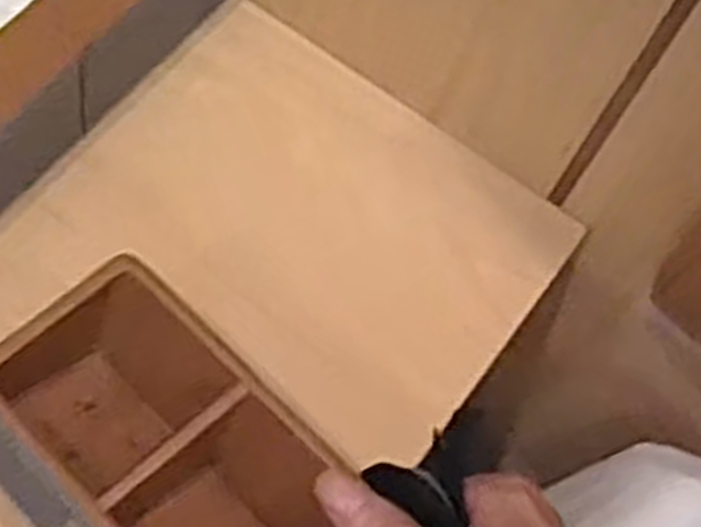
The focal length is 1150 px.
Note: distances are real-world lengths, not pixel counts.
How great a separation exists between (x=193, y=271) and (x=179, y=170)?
0.190 feet

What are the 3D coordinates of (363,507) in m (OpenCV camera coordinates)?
(0.005, 0.090, 0.422)

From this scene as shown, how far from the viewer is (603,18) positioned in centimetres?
52.3

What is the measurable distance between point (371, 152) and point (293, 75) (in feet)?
0.200

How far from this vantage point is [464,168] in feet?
2.045

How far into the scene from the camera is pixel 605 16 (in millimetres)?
522

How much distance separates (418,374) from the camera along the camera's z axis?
0.563 m

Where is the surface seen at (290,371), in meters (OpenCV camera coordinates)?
(-0.029, 0.052, 0.552)

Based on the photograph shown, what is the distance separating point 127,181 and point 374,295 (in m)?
0.137

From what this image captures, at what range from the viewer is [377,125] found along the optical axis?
0.624 metres

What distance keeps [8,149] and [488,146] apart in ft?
0.811

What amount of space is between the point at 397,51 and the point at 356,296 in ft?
0.430

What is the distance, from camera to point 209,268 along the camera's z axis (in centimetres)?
56.9

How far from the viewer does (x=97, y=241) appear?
56.0cm

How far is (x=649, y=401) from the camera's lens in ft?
2.295

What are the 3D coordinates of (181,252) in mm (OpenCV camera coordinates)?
(-84, -6, 570)

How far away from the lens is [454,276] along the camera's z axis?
59.2 centimetres
